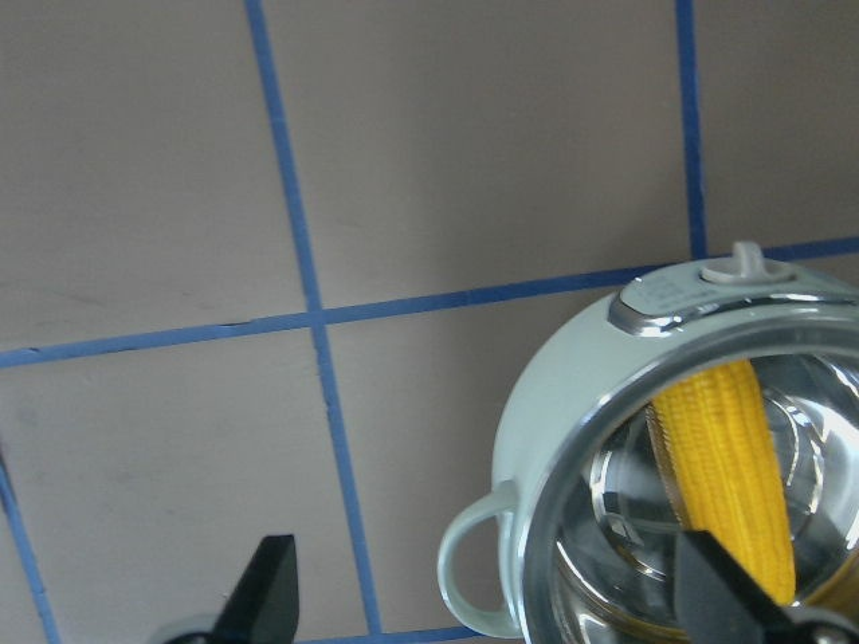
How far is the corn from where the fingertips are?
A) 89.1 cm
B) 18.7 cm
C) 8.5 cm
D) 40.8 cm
B) 18.7 cm
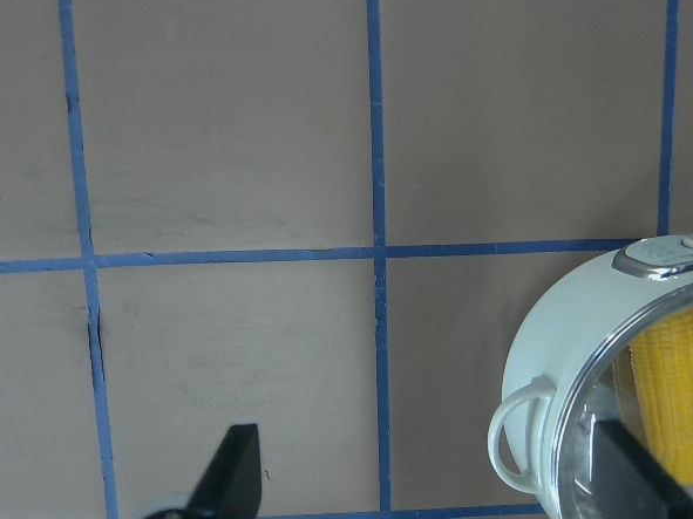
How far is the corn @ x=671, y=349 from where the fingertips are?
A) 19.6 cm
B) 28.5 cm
B) 28.5 cm
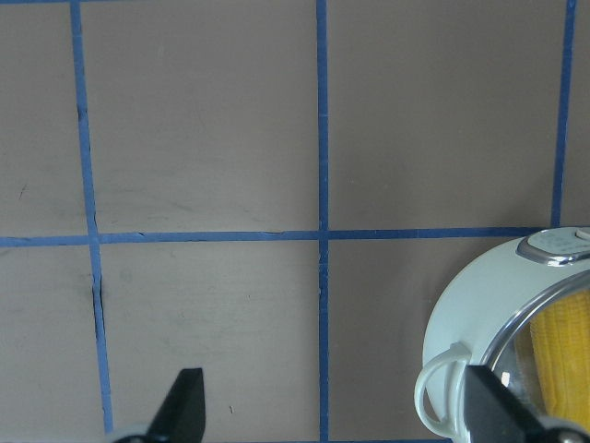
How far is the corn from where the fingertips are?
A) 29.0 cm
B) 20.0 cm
A) 29.0 cm
